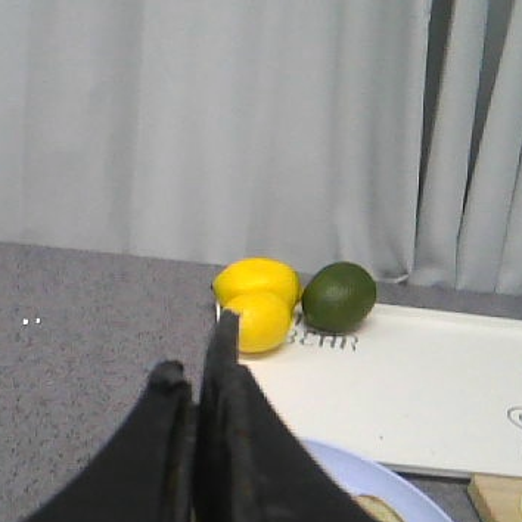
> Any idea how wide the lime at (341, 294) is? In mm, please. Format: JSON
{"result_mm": 78}
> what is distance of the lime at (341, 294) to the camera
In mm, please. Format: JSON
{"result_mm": 705}
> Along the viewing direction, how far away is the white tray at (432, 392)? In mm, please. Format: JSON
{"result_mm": 655}
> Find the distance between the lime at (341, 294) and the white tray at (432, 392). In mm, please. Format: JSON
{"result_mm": 123}
